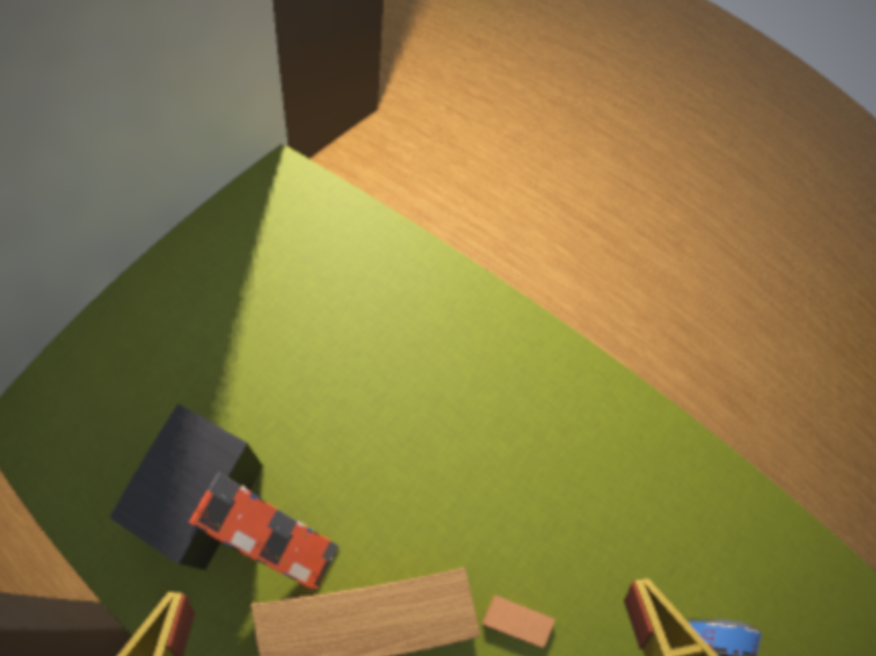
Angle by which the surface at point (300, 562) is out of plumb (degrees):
51
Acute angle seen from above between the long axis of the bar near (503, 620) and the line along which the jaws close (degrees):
27
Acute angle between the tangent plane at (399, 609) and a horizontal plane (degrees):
0
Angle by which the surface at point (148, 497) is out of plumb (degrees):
90
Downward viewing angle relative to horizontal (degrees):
60
